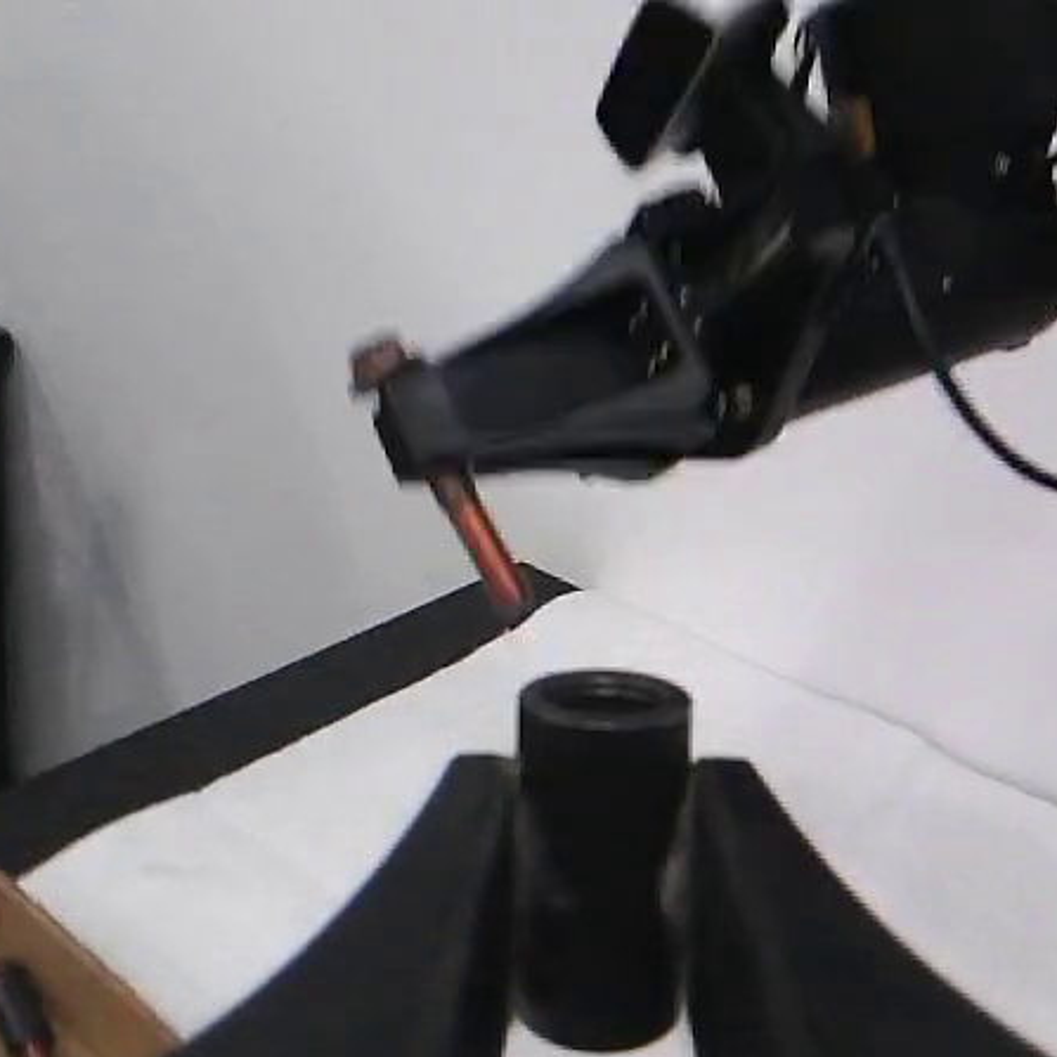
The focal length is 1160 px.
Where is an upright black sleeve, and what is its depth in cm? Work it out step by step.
Pixel: (606, 911)
Opposite edges: (594, 1050), (607, 670)
Size in pixels = √((607 - 594)² + (1050 - 670)²) = 380 px
Physical size ≈ 3.4 cm
Depth = focal length · physical size / size in pixels = 1160 · 3.4 / 380 = 10.4 cm
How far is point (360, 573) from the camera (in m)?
1.052
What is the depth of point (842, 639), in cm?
79.0
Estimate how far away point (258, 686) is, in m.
0.734
